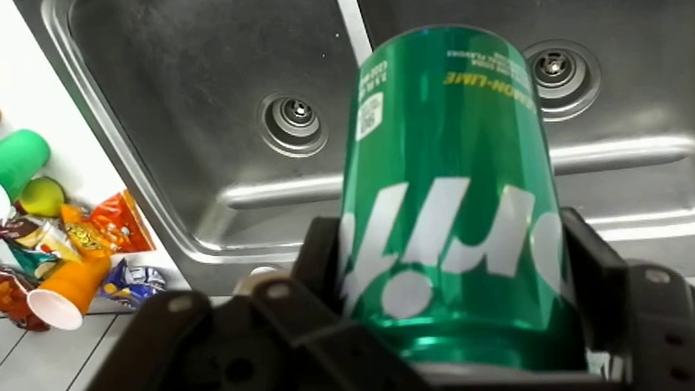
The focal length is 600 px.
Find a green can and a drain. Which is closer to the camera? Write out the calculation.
Green can: at (454, 262), depth ≈ 11.7 cm
Drain: at (563, 64), depth ≈ 73.4 cm
Compare the depths: 11.7 < 73.4
Closer: green can
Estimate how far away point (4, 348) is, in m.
1.151
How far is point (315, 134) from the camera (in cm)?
90.1
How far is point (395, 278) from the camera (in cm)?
11.9
